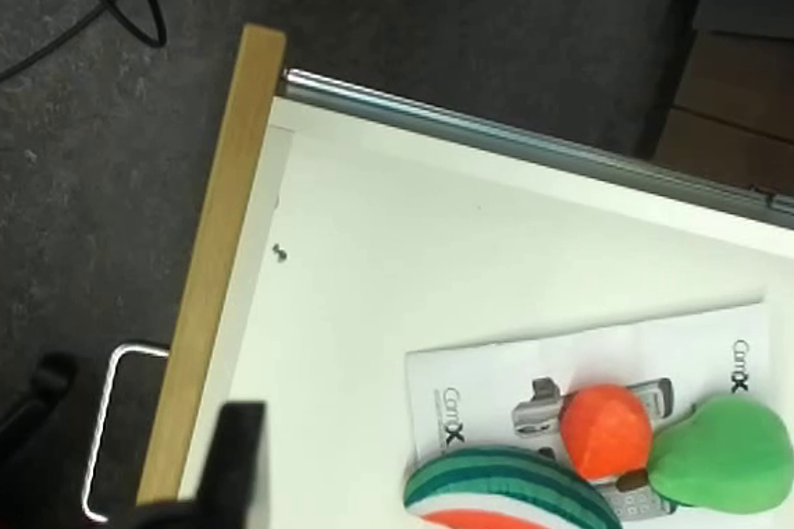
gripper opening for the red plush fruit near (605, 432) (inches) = 2
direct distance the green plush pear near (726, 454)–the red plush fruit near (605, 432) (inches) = 3
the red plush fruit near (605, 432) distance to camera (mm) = 559
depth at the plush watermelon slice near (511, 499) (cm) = 56
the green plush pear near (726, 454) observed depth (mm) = 560
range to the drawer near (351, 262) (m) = 0.57
